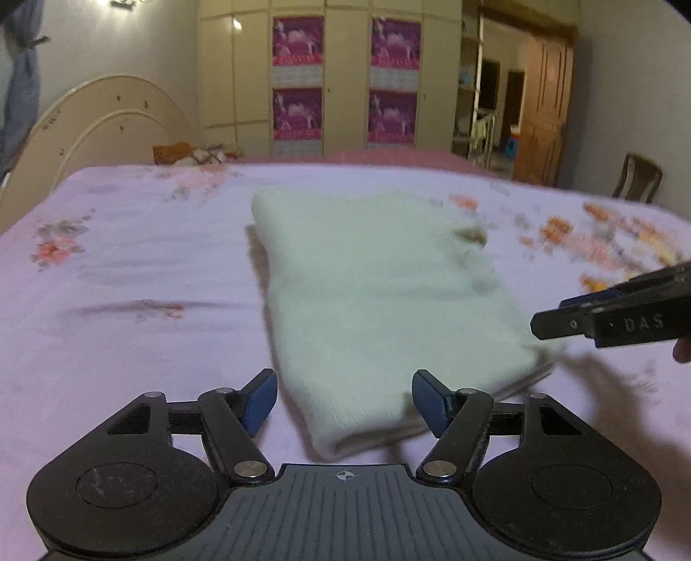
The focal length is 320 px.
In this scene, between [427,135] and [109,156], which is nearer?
[109,156]

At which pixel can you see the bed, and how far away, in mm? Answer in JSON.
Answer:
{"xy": [130, 266], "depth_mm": 305}

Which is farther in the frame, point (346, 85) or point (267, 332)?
point (346, 85)

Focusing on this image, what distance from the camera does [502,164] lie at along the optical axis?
453.7 centimetres

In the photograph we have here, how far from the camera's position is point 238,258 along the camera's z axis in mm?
328

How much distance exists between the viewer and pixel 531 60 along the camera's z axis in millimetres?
2431

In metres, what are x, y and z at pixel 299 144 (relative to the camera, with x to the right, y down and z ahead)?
(-0.416, -1.275, 2.401)

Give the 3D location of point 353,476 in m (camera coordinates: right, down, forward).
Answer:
(0.001, 0.038, 0.061)

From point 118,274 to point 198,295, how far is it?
123 mm

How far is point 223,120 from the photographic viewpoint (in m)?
2.178

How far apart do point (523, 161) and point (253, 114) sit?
9.810ft

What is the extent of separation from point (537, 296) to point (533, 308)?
0.027 meters

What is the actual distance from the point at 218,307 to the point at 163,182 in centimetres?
39.3

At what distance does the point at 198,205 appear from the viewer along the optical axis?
43.3 centimetres

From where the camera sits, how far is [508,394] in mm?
184

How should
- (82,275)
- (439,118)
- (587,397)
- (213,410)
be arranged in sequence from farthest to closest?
(439,118)
(82,275)
(587,397)
(213,410)

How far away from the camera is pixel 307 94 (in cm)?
215.2

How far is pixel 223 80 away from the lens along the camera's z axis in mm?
1975
